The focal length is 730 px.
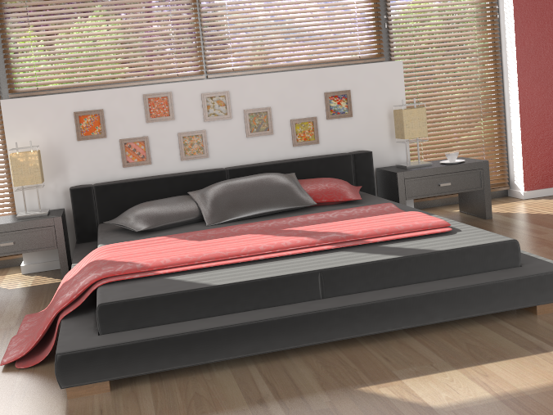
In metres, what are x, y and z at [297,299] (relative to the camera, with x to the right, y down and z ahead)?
(0.09, 0.38, 3.04)

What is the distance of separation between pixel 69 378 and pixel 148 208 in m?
1.83

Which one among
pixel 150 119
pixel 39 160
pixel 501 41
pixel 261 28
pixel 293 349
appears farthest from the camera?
pixel 501 41

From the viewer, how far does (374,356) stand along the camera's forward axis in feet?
9.44

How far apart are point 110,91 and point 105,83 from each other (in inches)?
10.7

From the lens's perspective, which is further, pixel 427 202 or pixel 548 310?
pixel 427 202

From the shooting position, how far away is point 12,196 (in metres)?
5.15

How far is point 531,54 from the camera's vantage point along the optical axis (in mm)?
5792

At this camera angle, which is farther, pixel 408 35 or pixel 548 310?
pixel 408 35

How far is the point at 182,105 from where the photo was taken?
16.7 ft

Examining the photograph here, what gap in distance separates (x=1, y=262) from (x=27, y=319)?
161 centimetres

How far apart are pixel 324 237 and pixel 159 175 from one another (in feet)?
6.19

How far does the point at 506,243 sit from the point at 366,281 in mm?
666

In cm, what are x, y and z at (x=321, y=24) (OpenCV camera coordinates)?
(34, -141, 554)

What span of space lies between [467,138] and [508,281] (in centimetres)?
304

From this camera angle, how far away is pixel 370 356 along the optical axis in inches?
113

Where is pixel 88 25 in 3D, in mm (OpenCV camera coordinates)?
(-1347, -1302, 5121)

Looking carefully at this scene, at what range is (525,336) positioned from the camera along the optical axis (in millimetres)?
2942

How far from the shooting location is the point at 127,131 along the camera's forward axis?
5.03m

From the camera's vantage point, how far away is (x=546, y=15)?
18.9ft

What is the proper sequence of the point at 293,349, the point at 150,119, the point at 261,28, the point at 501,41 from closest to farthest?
1. the point at 293,349
2. the point at 150,119
3. the point at 261,28
4. the point at 501,41

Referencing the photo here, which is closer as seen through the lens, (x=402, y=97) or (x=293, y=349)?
(x=293, y=349)

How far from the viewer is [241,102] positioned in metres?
5.19
